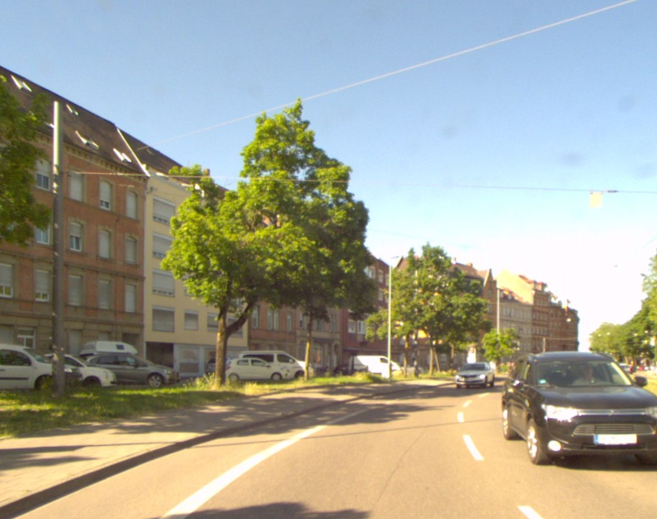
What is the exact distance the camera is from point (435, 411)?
17.9 meters

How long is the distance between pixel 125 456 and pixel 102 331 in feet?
103

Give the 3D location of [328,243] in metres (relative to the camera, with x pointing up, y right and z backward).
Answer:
(0.66, 0.03, -27.40)

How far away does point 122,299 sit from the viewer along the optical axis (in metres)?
39.3

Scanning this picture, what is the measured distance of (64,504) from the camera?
6390 millimetres

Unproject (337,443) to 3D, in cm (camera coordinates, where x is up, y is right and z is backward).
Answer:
(-379, 17, -1109)

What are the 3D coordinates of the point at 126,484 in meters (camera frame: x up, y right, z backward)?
(-3.09, -2.81, -7.38)

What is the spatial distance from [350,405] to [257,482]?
48.2 feet

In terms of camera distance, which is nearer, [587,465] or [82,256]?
[587,465]

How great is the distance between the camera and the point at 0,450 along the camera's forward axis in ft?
29.9

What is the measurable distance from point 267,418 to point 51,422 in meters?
5.67

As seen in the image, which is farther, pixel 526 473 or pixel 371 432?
pixel 371 432

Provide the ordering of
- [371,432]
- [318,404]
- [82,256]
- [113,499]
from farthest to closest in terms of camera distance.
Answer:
[82,256] > [318,404] > [371,432] > [113,499]

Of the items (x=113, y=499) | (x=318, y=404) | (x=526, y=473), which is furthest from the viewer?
(x=318, y=404)

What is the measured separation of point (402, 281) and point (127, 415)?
108 feet

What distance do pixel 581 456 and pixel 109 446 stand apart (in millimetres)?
8294

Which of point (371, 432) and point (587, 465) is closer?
point (587, 465)

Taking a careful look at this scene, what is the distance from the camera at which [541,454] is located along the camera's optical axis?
7877mm

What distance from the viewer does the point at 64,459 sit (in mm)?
8427

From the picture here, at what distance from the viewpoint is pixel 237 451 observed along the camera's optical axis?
10.3 metres

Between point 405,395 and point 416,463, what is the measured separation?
19.1 m

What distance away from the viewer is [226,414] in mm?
16163

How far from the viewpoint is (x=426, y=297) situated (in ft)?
145
